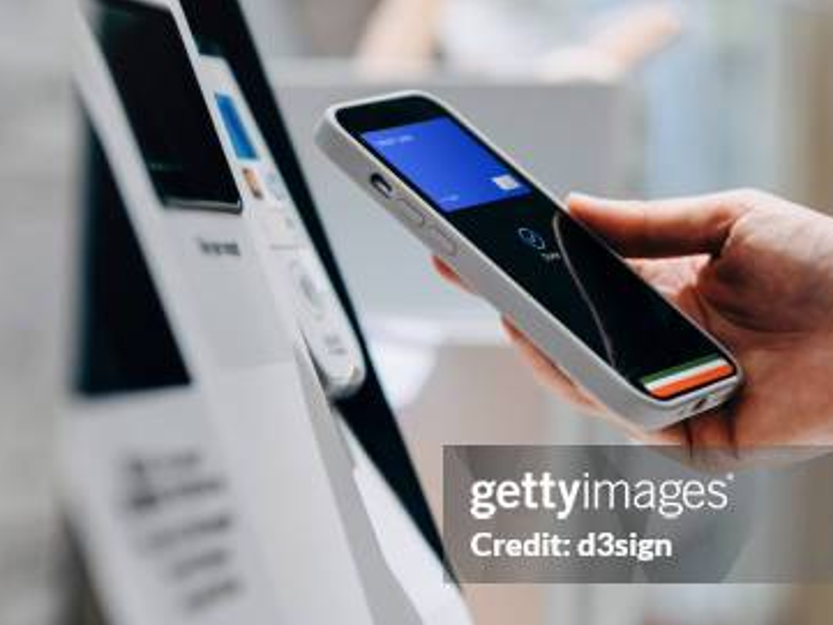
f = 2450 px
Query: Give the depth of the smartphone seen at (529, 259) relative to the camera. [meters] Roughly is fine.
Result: 0.72
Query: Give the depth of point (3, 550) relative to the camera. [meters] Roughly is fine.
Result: 0.53
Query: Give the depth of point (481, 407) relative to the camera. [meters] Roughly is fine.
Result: 0.81
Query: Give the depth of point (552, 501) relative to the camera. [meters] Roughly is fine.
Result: 0.75
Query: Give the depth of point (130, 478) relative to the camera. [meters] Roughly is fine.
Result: 0.57
